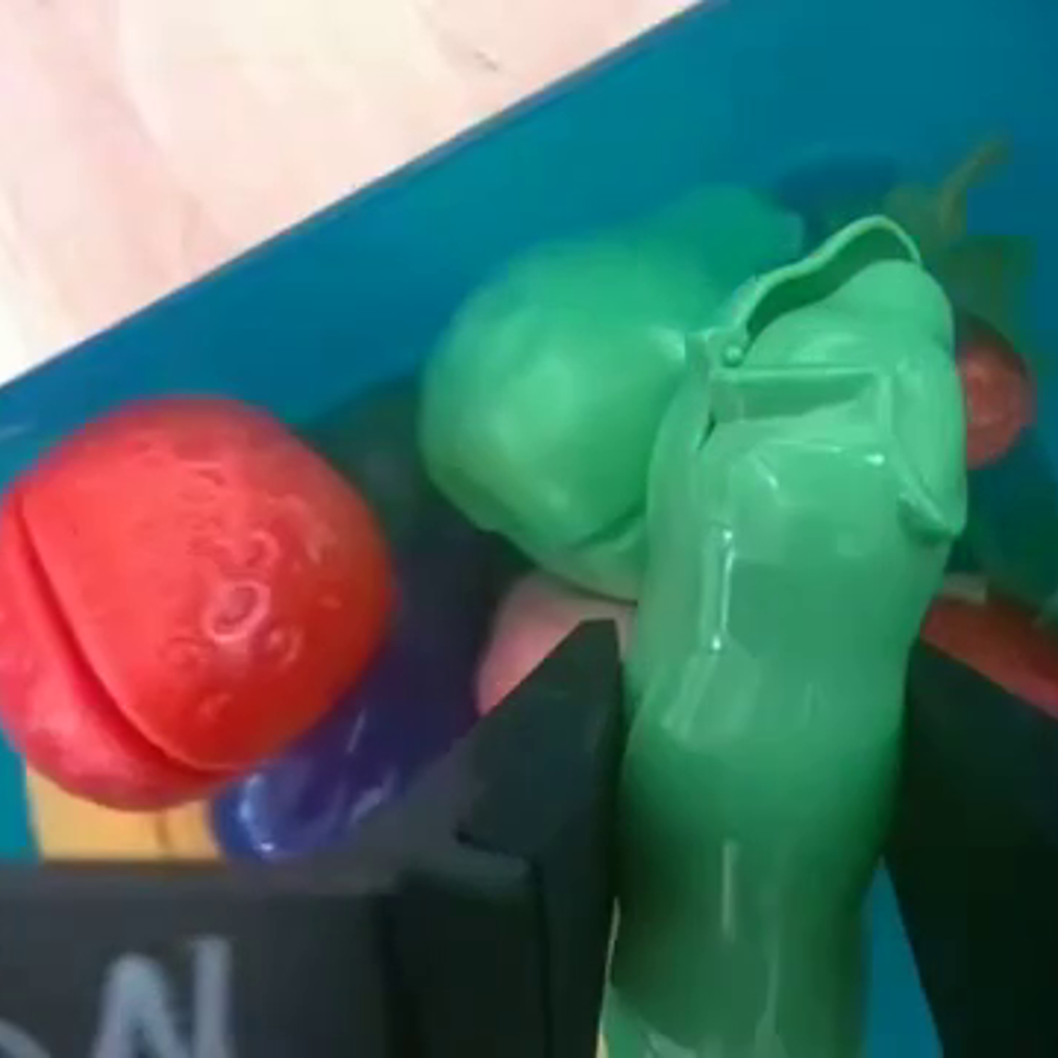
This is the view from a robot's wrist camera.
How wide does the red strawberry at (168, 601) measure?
around 42 millimetres

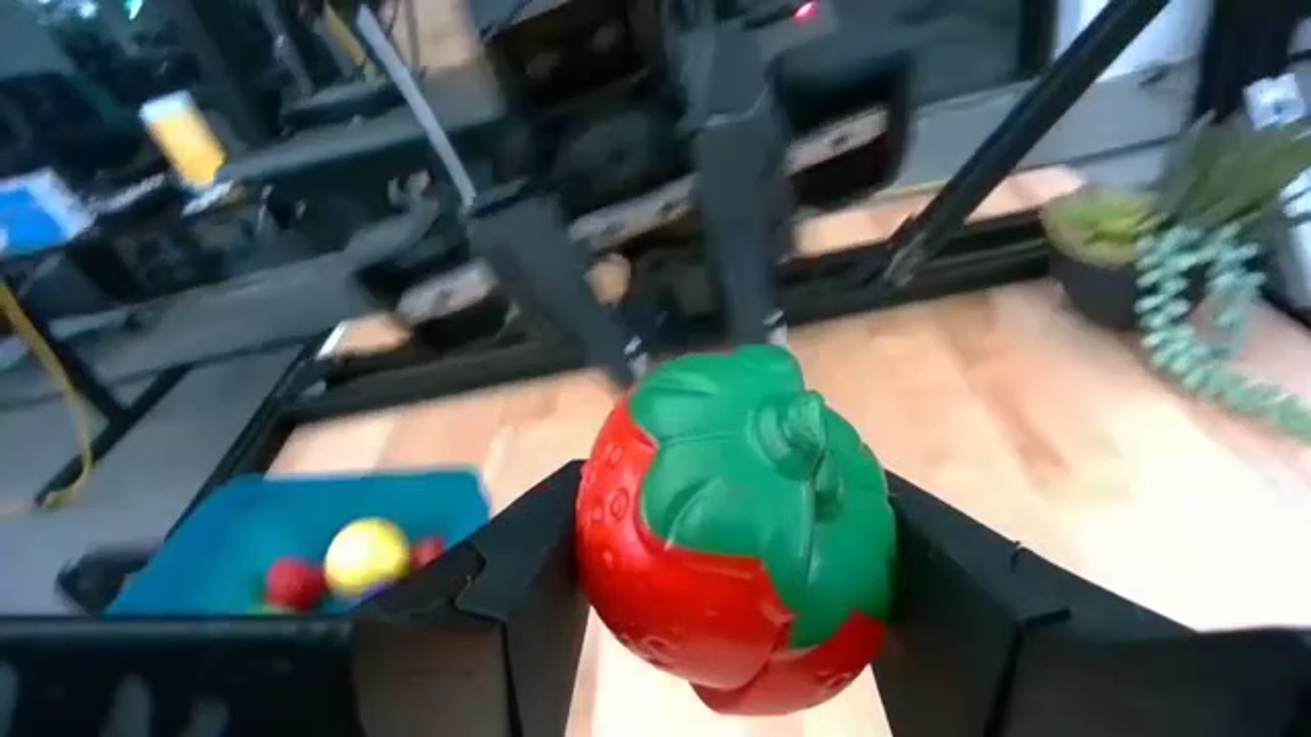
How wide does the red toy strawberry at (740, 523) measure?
around 39 millimetres

